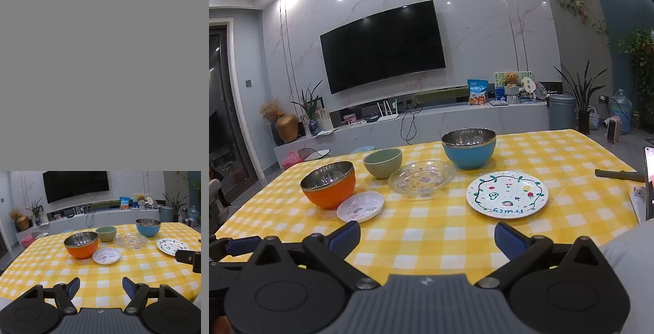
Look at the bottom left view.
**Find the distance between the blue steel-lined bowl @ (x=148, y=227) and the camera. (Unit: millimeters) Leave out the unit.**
414

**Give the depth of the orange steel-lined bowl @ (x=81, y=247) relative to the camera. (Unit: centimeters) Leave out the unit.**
32.2

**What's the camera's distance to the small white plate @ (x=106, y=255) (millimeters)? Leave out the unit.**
371

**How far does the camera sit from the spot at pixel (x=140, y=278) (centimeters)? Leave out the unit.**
25.8

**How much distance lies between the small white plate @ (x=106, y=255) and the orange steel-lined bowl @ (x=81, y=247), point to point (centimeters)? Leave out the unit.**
9.9

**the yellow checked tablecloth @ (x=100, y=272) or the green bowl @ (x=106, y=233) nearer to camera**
yellow checked tablecloth

